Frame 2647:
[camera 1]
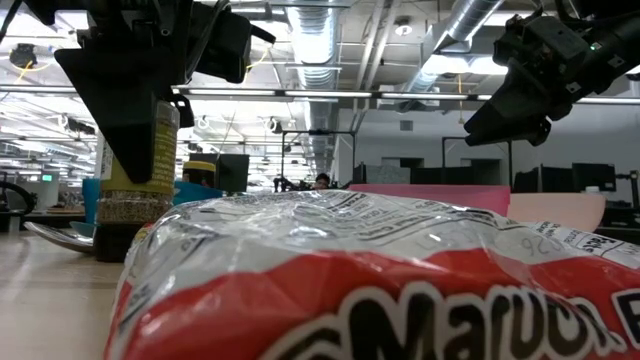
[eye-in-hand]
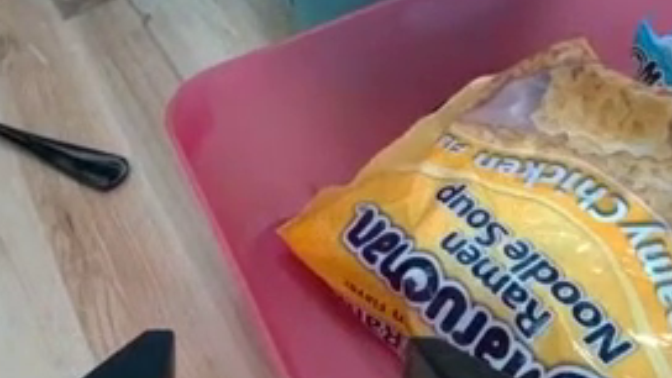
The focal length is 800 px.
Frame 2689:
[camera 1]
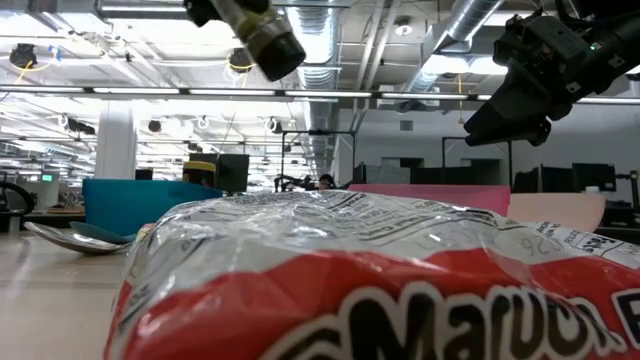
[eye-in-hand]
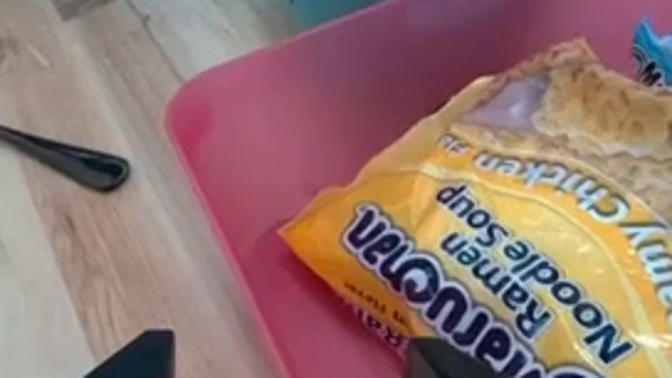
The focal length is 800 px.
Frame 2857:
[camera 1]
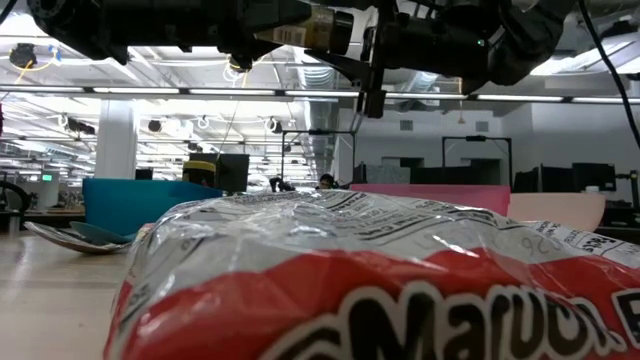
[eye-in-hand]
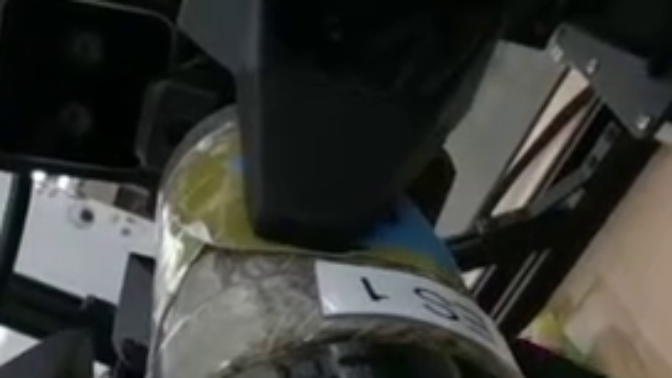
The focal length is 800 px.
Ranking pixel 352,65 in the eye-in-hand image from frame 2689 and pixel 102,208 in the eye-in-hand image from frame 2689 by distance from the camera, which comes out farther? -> pixel 102,208 in the eye-in-hand image from frame 2689
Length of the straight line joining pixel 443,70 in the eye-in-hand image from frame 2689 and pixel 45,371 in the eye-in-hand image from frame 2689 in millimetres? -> 163 millimeters
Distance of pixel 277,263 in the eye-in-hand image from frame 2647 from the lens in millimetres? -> 267 millimeters
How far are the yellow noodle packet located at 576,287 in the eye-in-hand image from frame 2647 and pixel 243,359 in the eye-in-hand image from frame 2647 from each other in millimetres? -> 102 millimeters
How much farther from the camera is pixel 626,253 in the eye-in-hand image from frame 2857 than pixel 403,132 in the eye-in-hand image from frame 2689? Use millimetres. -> 228 millimeters
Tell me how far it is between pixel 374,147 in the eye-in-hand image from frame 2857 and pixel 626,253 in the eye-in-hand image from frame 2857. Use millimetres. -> 425 millimeters
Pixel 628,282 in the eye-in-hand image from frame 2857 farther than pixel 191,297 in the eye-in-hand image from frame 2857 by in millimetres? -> 398 millimeters
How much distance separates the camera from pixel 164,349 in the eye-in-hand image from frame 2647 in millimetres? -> 97 millimeters
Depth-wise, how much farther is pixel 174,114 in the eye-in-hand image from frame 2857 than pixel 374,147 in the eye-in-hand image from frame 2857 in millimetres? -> 69 millimeters
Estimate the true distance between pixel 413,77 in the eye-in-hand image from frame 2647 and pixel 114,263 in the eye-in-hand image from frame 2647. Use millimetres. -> 120 millimeters
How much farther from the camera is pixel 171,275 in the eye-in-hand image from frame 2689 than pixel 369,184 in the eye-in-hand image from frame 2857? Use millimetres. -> 165 millimeters
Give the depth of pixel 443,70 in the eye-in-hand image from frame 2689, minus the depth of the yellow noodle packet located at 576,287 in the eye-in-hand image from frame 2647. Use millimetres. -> 67 millimeters
